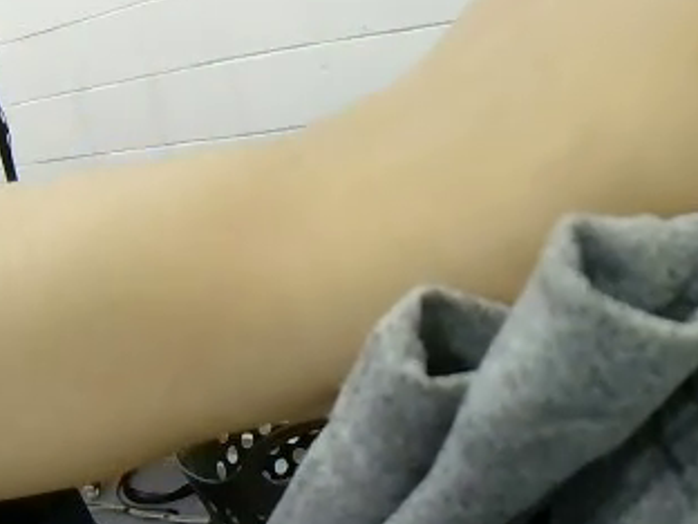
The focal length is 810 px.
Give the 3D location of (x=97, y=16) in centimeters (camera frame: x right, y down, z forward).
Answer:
(-69.3, -63.9, 204.3)

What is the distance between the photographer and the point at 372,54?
5.799ft

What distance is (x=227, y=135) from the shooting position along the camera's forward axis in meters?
2.006

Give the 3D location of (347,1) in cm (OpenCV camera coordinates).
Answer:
(-1.3, -58.0, 174.8)

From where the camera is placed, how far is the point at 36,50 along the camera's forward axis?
2171 mm

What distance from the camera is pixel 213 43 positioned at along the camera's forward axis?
192.4 cm

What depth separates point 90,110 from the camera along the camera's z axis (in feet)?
7.106

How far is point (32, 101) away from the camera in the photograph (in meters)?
2.249

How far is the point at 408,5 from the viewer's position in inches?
66.76

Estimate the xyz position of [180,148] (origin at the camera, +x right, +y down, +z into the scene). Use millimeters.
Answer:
(-447, -288, 2079)

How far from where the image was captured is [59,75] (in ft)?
7.121

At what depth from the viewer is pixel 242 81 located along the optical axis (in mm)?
1928
